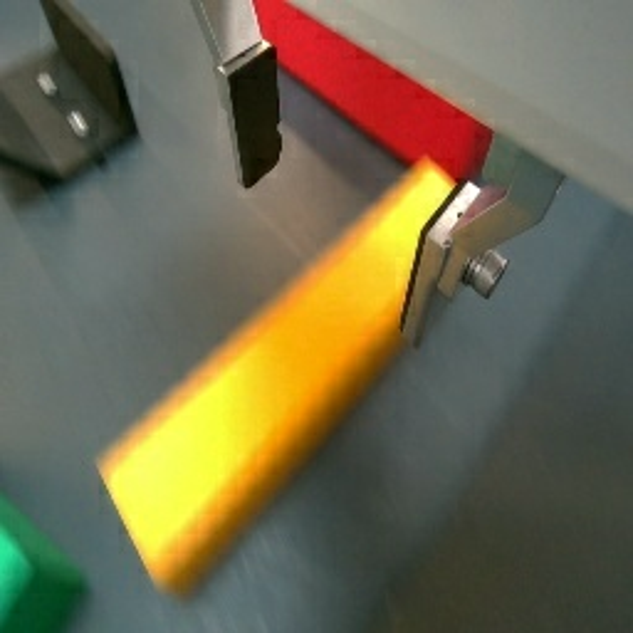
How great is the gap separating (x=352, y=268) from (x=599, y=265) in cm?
17.1

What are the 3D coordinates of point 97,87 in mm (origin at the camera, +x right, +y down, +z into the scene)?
(-152, -123, 275)

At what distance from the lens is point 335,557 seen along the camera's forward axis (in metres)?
0.17

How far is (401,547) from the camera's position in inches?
6.67

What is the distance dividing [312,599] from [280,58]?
0.969 ft

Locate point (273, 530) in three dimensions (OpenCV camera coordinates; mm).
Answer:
(-16, 72, 171)

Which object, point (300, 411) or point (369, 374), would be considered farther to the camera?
point (369, 374)

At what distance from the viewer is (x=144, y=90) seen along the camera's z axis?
1.000 ft

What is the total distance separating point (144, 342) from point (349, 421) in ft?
0.38

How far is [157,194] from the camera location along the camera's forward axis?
0.841ft

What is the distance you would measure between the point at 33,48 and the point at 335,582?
1.276 ft

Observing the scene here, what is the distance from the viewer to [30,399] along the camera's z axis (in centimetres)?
19.3

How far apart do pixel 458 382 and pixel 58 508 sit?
19.9cm

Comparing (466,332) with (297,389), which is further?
(466,332)

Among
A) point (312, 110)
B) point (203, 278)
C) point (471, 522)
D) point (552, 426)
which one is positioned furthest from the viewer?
point (312, 110)

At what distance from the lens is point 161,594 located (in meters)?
0.16

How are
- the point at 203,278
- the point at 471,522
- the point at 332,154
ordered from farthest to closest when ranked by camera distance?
the point at 332,154, the point at 203,278, the point at 471,522

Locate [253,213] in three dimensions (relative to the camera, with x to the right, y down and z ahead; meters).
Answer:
(-0.036, -0.050, 0.251)

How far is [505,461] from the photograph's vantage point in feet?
0.61

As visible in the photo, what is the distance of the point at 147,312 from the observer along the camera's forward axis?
21.7 centimetres

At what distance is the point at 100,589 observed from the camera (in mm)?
159

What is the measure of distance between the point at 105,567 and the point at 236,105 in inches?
6.01
